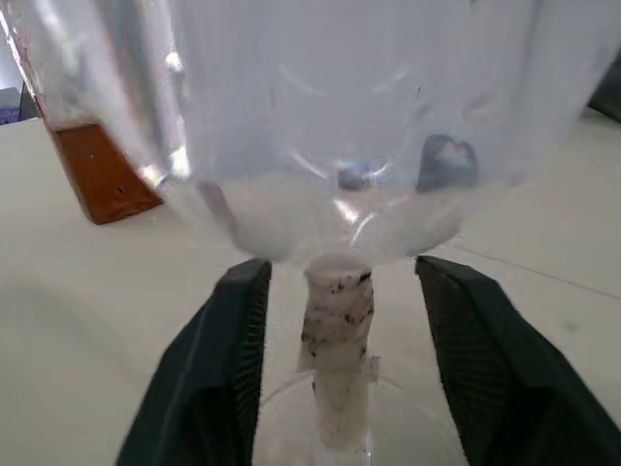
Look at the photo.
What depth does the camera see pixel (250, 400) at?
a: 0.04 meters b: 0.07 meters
b
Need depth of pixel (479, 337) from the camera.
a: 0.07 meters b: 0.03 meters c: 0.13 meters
a
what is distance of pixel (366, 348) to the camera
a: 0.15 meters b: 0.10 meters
b
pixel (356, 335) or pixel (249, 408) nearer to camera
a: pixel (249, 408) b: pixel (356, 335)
a
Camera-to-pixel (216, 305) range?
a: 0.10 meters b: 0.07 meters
b
